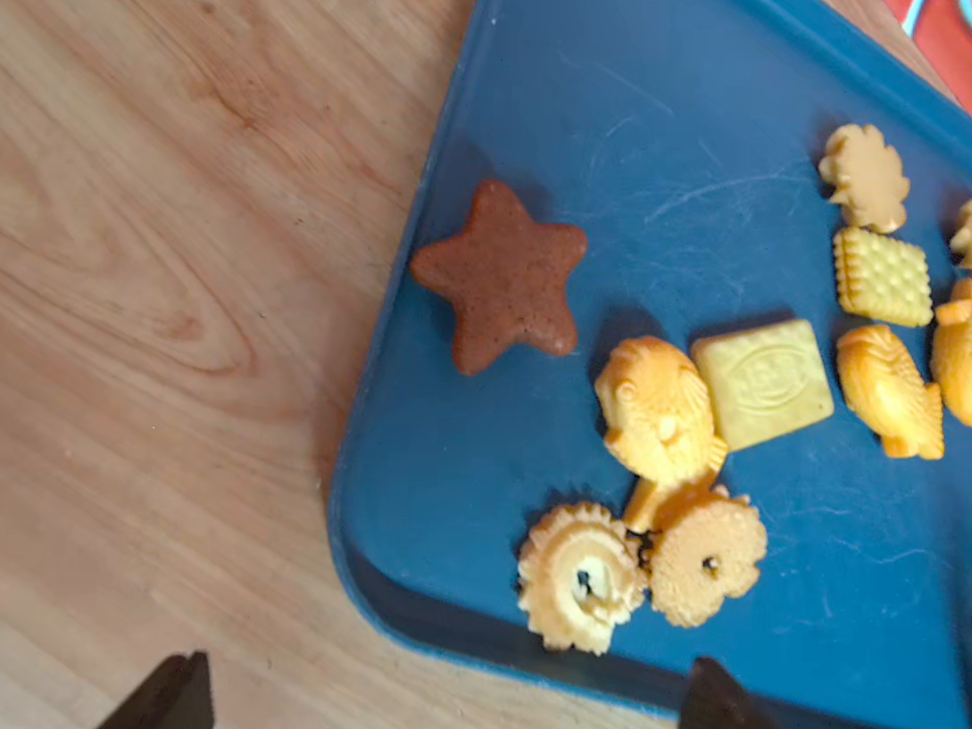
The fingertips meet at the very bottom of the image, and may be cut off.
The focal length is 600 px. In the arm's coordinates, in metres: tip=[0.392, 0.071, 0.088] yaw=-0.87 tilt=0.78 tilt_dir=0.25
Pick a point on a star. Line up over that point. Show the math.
Star: pixel (497, 273)
Where the gripper would land: (354, 616)
Gap right in the image ~ 0.035 m
Gap up in the image ~ 0.083 m
Image right, in the arm's axes = (cos(yaw), sin(yaw)) = (cos(-0.87), sin(-0.87)) = (0.645, -0.764)
Image up, in the arm's axes = (-sin(yaw), cos(yaw)) = (0.764, 0.645)
Move = gap right * image right + gap up * image up = 0.035 * (0.645, -0.764) + 0.083 * (0.764, 0.645) = (0.086, 0.027) m
Target = tip + move = (0.392, 0.071) + (0.086, 0.027) = (0.478, 0.098) m
Distance to move = sqrt(0.086**2 + 0.027**2) = 0.090 m
Already lined up (within 0.02 m)? 0.090 >= 0.02, so no
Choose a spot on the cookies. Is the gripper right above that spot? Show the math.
Cookies: pixel (765, 385)
Where the gripper would land: (354, 616)
Gap right in the image ~ 0.140 m
Gap up in the image ~ 0.061 m
Image right, in the arm's axes = (cos(yaw), sin(yaw)) = (cos(-0.87), sin(-0.87)) = (0.645, -0.764)
Image up, in the arm's axes = (-sin(yaw), cos(yaw)) = (0.764, 0.645)
Move = gap right * image right + gap up * image up = 0.140 * (0.645, -0.764) + 0.061 * (0.764, 0.645) = (0.137, -0.068) m
Target = tip + move = (0.392, 0.071) + (0.137, -0.068) = (0.529, 0.003) m
Distance to move = sqrt(0.137**2 + (-0.068)**2) = 0.153 m
Lined up (within 0.02 m)? 0.153 >= 0.02, so no
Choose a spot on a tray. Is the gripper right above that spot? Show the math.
Tray: pixel (649, 63)
Where the gripper would land: (354, 616)
Gap right in the image ~ 0.109 m
Gap up in the image ~ 0.176 m
Image right, in the arm's axes = (cos(yaw), sin(yaw)) = (cos(-0.87), sin(-0.87)) = (0.645, -0.764)
Image up, in the arm's axes = (-sin(yaw), cos(yaw)) = (0.764, 0.645)
Move = gap right * image right + gap up * image up = 0.109 * (0.645, -0.764) + 0.176 * (0.764, 0.645) = (0.205, 0.030) m
Target = tip + move = (0.392, 0.071) + (0.205, 0.030) = (0.597, 0.101) m
Distance to move = sqrt(0.205**2 + 0.030**2) = 0.207 m
Lined up (within 0.02 m)? 0.207 >= 0.02, so no
